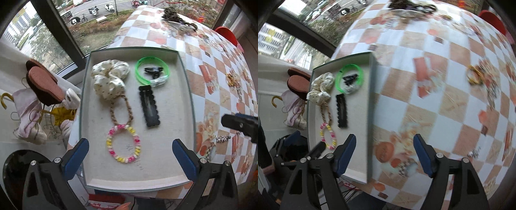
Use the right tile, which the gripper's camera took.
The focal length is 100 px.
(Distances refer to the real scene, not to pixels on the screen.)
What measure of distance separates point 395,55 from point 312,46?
0.655 metres

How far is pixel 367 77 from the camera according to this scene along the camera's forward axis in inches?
8.59

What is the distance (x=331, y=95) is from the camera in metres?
0.242

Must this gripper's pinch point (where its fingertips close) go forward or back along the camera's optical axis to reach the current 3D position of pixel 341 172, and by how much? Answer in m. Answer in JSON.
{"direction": "back", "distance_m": 0.063}

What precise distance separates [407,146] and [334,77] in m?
0.254

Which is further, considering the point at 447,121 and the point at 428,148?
the point at 447,121

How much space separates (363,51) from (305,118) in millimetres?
609

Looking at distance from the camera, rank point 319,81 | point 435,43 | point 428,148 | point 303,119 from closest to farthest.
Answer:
point 428,148 → point 435,43 → point 319,81 → point 303,119

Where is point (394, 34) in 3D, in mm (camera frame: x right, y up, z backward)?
(28, 204, -211)

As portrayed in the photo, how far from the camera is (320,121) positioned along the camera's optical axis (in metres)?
0.253

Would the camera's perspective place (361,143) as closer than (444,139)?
No

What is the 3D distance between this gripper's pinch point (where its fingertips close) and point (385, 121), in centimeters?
7.6

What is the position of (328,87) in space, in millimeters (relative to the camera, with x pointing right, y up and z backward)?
(-150, 60, -233)

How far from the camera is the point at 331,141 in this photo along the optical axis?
23.5cm

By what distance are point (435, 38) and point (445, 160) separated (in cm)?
26.6

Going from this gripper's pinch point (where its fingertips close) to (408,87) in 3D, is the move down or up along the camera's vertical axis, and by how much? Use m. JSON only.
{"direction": "up", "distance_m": 0.083}

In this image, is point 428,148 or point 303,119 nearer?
point 428,148

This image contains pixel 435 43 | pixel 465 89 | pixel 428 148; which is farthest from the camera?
pixel 435 43

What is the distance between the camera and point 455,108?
0.164m

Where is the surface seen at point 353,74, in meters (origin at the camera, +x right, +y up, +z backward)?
(-0.071, 0.084, -0.213)

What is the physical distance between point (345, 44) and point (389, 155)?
34.2 cm

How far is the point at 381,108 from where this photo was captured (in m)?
0.208

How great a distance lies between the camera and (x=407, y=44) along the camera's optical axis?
200 mm

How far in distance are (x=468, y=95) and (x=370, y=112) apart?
21.4cm

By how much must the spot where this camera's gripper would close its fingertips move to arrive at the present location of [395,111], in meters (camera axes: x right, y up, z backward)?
(0.020, 0.034, -0.071)

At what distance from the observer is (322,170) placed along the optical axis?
55 millimetres

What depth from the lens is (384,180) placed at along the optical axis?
0.195 metres
